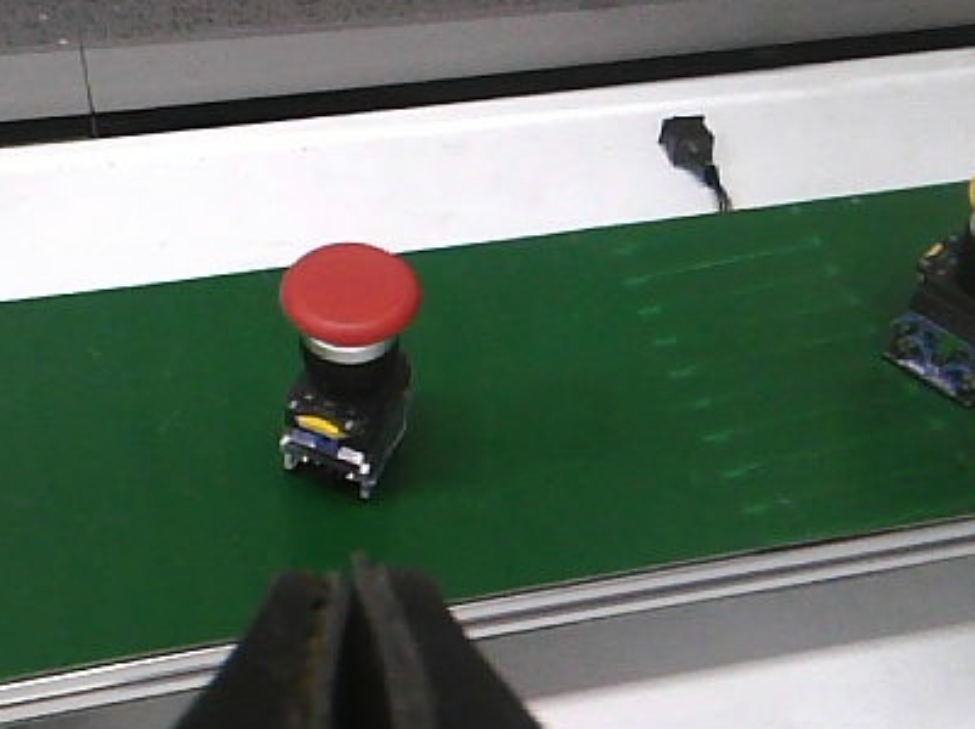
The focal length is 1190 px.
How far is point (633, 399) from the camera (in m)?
0.400
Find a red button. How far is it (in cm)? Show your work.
Location: (348, 295)
Edge pixels: (280, 295), (419, 295)
Size in pixels = 419 - 280 = 139 px
Actual size ≈ 3.7 cm
Distance from the camera = focal length * actual size / size in pixels = 1190 * 3.7 / 139 = 31.7 cm
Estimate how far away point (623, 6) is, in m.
0.596
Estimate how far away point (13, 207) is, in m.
0.558
